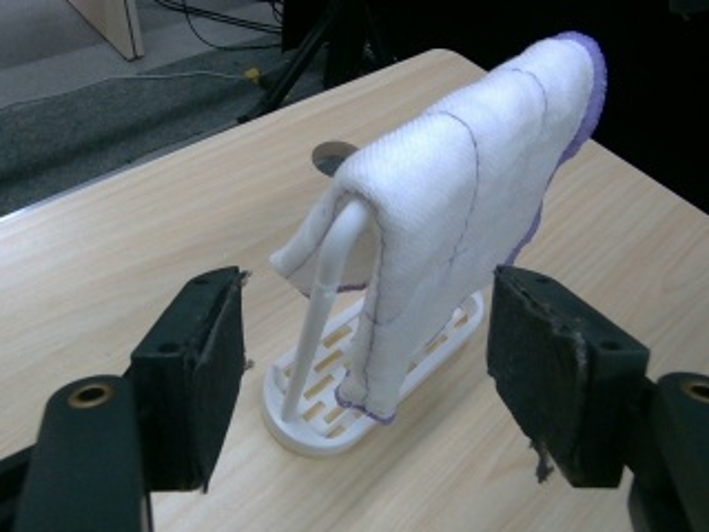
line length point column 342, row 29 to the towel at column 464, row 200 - 137.7 cm
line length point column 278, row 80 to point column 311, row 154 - 103.7 cm
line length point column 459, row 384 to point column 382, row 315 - 18.3 cm
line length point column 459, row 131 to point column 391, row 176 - 3.0 cm
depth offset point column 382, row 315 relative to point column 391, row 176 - 2.8 cm
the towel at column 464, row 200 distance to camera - 14.9 cm
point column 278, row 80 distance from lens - 135.3 cm
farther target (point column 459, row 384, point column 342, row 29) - point column 342, row 29
